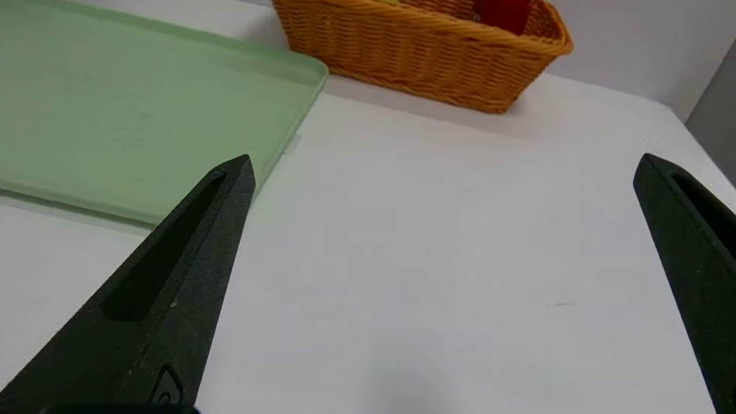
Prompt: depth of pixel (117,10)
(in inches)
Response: Close to 20.6 in.

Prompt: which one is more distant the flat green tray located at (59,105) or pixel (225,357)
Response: The flat green tray located at (59,105) is the farther one.

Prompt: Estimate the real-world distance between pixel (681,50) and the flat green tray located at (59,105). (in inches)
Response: About 25.2 in apart.

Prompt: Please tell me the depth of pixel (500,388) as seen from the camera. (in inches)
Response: 9.3 in, roughly.

